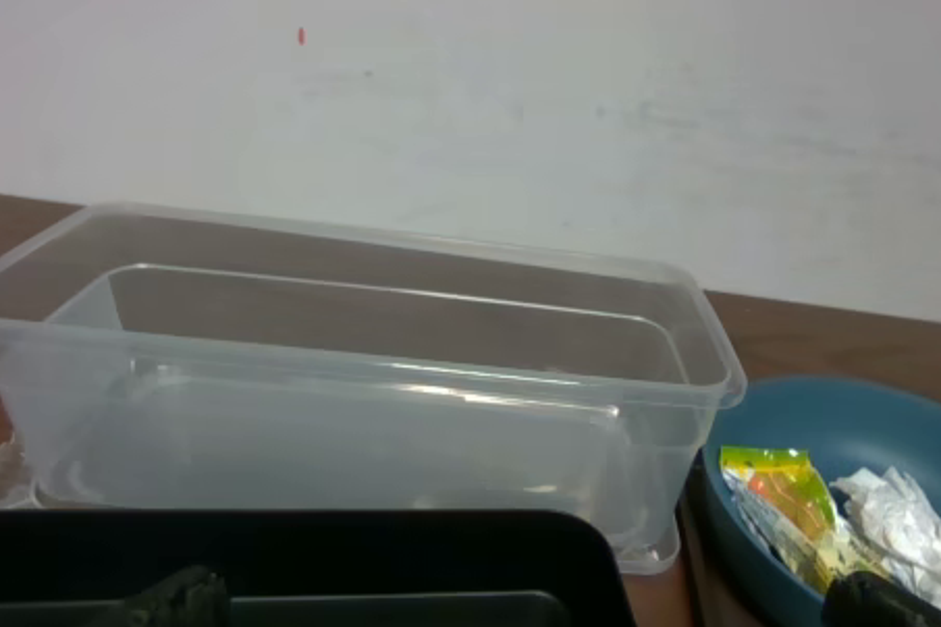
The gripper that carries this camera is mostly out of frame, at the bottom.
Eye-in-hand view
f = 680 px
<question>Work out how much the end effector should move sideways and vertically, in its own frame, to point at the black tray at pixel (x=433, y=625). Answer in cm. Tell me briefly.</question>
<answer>The gripper should go 3.9 cm left and 14.6 cm down.</answer>
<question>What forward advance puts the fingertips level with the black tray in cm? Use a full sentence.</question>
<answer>The remaining forward travel before the fingers are even with the black tray is 13.3 cm.</answer>
